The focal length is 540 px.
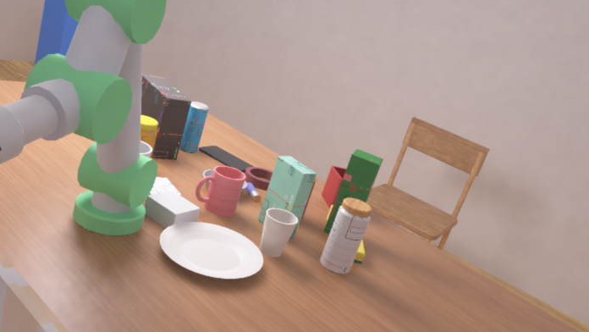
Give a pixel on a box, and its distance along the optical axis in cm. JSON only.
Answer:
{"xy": [288, 189], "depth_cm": 116.2}

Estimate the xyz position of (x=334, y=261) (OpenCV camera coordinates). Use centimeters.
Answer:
(8.1, 19.3, 110.0)

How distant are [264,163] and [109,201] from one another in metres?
0.678

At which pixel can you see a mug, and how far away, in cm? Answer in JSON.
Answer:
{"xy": [222, 190], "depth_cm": 117.9}

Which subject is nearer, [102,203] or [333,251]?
[102,203]

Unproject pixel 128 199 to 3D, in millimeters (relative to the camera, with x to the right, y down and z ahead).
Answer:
(-292, 59, 960)

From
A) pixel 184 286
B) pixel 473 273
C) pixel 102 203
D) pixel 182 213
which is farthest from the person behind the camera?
pixel 473 273

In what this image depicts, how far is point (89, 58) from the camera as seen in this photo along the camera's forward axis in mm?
740

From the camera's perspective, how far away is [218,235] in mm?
1090

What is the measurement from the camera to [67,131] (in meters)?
0.709

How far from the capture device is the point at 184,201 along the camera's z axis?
43.92 inches

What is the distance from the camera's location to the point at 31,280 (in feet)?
2.639

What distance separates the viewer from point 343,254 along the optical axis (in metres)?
1.093

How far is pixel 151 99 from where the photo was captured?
140.8 centimetres

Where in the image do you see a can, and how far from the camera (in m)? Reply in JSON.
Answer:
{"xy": [194, 127], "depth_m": 1.472}

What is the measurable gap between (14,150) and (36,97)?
84mm

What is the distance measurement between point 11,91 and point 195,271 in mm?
927

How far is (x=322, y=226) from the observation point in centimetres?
131.5

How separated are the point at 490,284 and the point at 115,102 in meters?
0.977

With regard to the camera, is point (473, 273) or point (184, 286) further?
point (473, 273)

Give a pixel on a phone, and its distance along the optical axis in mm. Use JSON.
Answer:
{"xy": [225, 157], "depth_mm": 1530}
